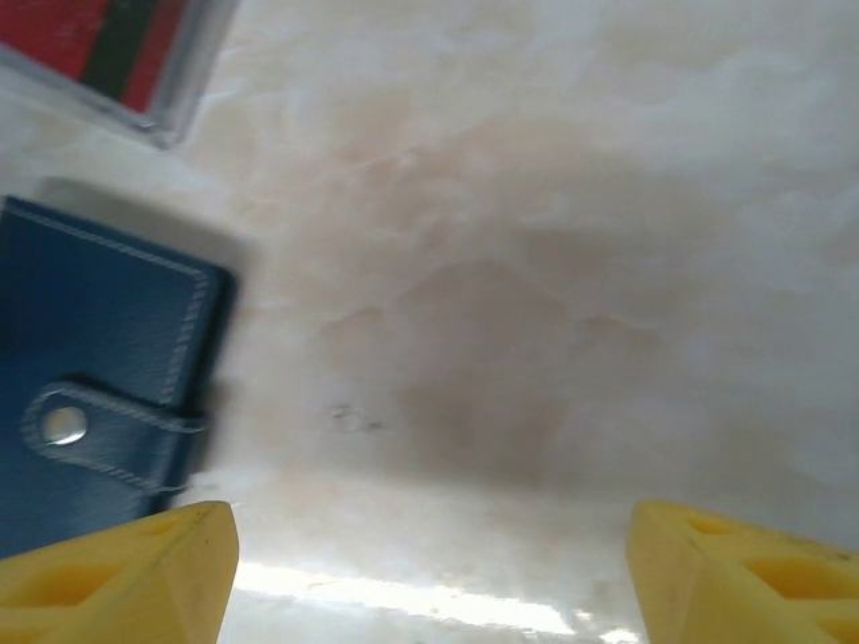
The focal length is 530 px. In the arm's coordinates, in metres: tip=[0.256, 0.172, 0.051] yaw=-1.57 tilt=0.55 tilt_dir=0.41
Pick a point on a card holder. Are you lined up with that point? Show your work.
Card holder: pixel (94, 364)
Spot straight below the gripper: (471, 474)
Offset right in the picture ≈ -0.100 m
Offset up in the picture ≈ 0.029 m
Picture right, in the arm's axes = (cos(yaw), sin(yaw)) = (cos(-1.57), sin(-1.57)) = (0.001, -1.000)
Picture up, in the arm's axes = (-sin(yaw), cos(yaw)) = (1.000, 0.001)
Move = offset right × picture right + offset up × picture up = -0.100 × (0.001, -1.000) + 0.029 × (1.000, 0.001) = (0.029, 0.100) m
Goal = tip + move = (0.256, 0.172) + (0.029, 0.100) = (0.285, 0.272) m
Length of the move = √(0.029² + 0.100²) = 0.104 m
Lined up (within 0.02 m)? 0.104 ≥ 0.02, so no
